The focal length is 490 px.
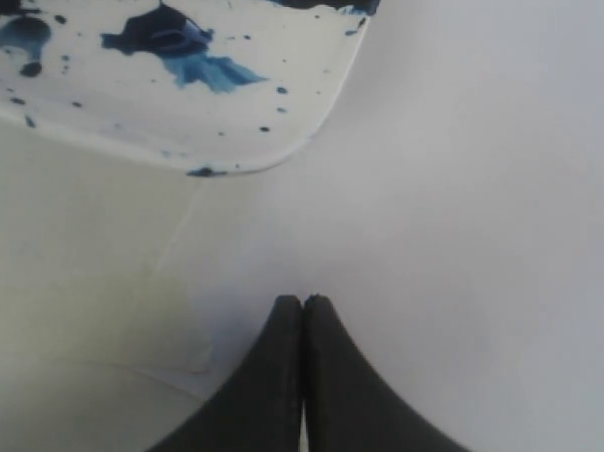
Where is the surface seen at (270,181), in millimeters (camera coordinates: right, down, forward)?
(-9, -12, 138)

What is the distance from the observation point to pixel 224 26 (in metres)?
0.121

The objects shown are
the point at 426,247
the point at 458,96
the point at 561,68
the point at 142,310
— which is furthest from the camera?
the point at 561,68

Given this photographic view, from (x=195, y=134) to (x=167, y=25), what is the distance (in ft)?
0.112

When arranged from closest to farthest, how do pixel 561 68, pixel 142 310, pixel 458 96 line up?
pixel 142 310 → pixel 458 96 → pixel 561 68

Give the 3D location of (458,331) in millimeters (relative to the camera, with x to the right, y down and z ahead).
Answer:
(50, 34, 163)

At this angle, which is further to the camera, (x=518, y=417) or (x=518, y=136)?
(x=518, y=136)

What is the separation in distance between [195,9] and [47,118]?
0.053 metres

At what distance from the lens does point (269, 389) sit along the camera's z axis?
0.079 meters

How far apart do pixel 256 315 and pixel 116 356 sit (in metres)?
0.034

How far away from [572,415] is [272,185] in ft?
0.458

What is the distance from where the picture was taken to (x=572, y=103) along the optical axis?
227 mm

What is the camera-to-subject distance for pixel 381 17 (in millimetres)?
175

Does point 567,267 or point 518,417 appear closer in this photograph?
point 518,417

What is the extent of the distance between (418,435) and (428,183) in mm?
115

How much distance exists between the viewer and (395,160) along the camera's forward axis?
0.164 metres

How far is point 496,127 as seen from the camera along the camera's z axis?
0.642 feet

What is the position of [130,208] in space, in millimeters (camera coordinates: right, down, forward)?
(-40, -4, 116)

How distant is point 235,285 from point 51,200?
47 millimetres

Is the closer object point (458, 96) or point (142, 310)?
point (142, 310)

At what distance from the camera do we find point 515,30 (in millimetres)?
217

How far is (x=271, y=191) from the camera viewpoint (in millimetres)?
137

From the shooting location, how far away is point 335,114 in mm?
155
